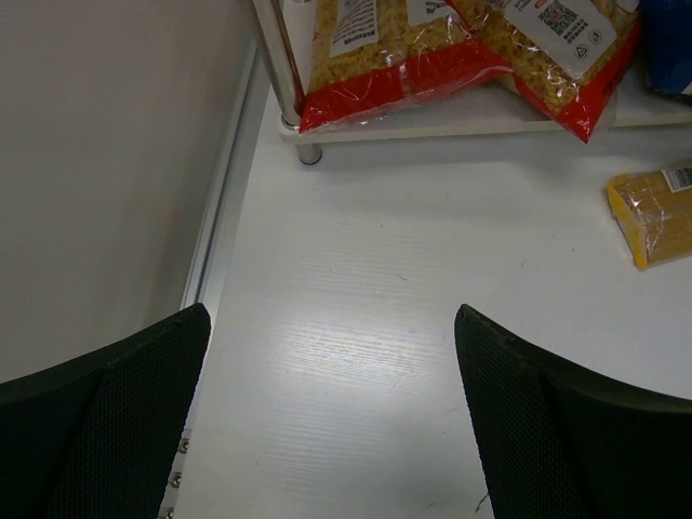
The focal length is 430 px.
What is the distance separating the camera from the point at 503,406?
3.95 inches

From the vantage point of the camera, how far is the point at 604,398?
6.8cm

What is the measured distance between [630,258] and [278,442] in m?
0.370

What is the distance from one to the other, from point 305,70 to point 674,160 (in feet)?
1.241

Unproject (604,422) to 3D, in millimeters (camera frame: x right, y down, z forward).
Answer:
(37, 23, 61)

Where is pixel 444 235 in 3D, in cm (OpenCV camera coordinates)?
(9.8, -2.8, 42.3)

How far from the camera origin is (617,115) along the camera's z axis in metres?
0.370

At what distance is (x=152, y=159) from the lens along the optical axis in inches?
15.94

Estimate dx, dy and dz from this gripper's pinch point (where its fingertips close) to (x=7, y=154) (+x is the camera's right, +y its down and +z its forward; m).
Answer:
(-0.200, -0.083, 0.105)

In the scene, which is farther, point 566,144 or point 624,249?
point 566,144

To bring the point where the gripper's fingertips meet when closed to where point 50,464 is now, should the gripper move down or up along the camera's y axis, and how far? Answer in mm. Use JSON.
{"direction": "down", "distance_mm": 17}

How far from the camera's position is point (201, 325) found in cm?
14.1

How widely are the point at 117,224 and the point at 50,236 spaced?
0.073 metres

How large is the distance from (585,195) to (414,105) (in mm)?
201

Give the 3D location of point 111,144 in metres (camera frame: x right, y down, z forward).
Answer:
(-0.192, -0.098, 0.345)

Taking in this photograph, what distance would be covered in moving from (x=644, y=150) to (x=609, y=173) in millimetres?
46

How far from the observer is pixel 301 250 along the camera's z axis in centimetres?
43.3

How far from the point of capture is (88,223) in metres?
0.329

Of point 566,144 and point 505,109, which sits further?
point 566,144

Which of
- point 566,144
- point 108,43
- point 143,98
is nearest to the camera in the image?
point 108,43

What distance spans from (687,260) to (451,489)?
304mm

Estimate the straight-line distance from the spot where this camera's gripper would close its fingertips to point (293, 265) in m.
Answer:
0.284

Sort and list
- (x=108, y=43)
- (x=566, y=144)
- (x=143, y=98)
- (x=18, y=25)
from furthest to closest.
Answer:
1. (x=566, y=144)
2. (x=143, y=98)
3. (x=108, y=43)
4. (x=18, y=25)

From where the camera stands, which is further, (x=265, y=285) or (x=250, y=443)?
(x=265, y=285)

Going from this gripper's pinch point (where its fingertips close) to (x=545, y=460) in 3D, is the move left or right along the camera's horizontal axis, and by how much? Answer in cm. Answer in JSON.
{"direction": "right", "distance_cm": 4.4}

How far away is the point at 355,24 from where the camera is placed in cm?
34.7

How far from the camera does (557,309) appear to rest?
391mm
